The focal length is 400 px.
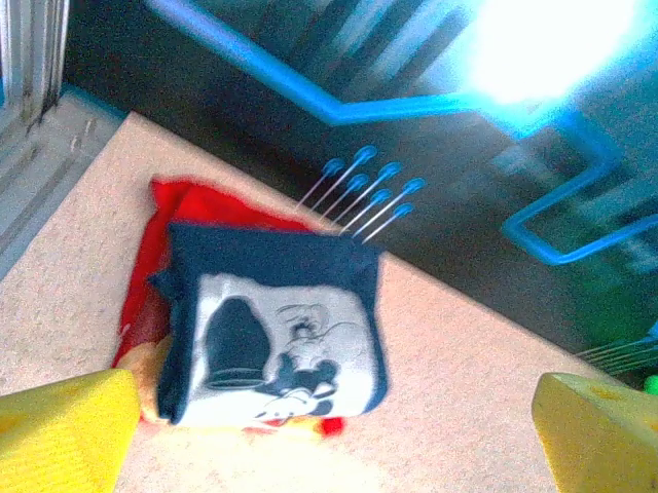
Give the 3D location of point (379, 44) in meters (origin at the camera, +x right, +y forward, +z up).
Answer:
(0.046, 0.362, 0.183)

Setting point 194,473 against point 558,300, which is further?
point 558,300

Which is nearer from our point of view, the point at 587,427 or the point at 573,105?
the point at 587,427

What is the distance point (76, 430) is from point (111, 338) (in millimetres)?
303

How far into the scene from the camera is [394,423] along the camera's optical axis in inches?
18.11

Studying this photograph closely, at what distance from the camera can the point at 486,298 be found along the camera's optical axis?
2.120 feet

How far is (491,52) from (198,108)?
11.92 inches

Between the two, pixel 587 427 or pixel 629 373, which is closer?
pixel 587 427

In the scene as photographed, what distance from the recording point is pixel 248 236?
1.279ft

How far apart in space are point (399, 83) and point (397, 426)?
0.374 metres

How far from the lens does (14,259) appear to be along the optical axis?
0.334 metres

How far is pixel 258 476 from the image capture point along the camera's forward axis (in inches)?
13.95

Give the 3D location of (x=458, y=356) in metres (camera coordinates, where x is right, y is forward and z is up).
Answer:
(0.186, 0.574, -0.160)

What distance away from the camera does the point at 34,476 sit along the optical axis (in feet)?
0.210

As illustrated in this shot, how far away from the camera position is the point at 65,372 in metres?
0.311

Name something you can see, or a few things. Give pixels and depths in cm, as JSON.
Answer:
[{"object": "worktop", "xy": [452, 349], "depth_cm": 57.4}]

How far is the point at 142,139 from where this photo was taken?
1.462 feet

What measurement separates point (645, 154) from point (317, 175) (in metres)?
0.353
